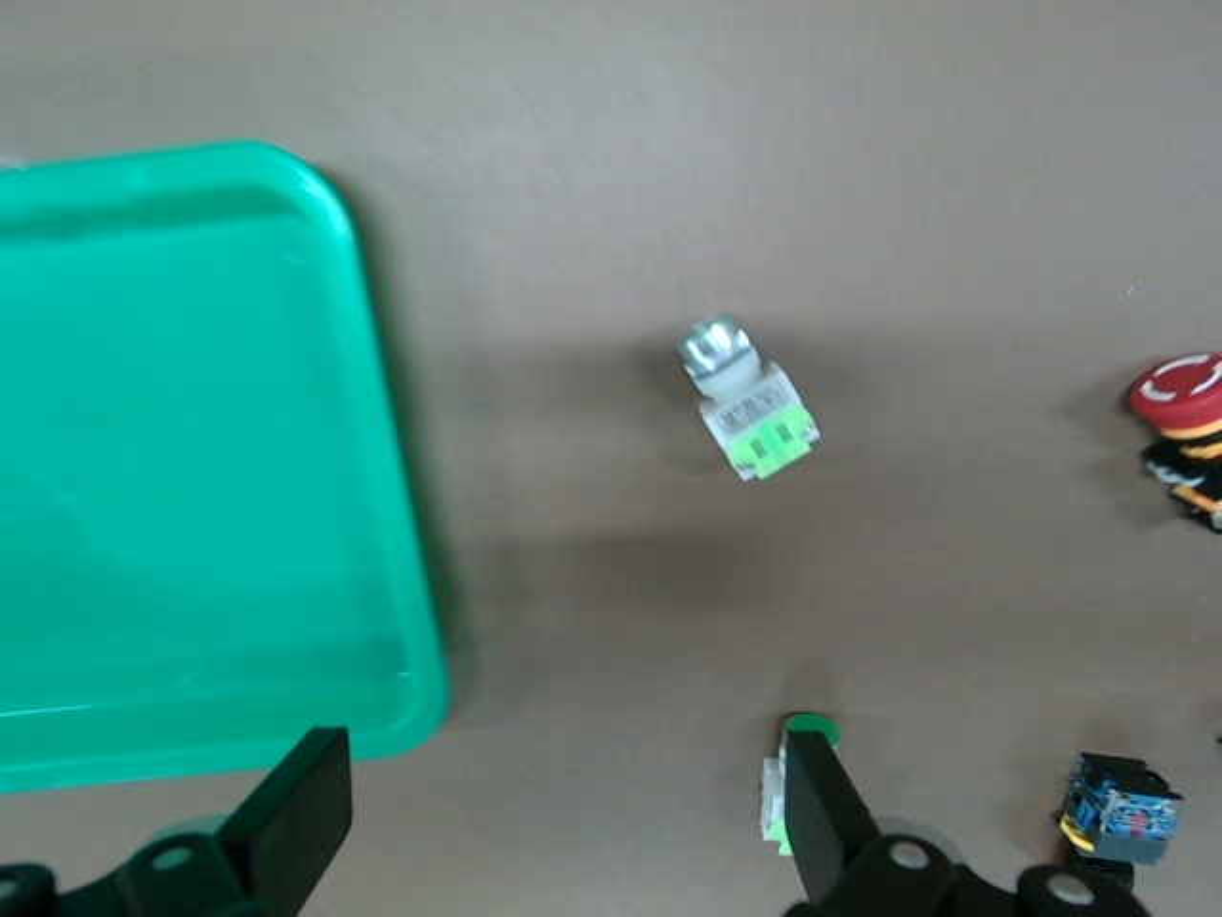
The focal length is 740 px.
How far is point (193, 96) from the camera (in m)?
0.285
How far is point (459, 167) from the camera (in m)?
0.291
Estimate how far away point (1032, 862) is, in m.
0.387
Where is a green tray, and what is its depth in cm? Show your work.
Position in the image: (193, 459)
Opposite edges: (168, 150), (228, 770)
Size in the image = √((228 - 168)² + (770 - 150)²) = 623 px
Physical size ≈ 26.6 cm
Depth = focal length × physical size / size in the image = 740 × 26.6 / 623 = 31.6 cm
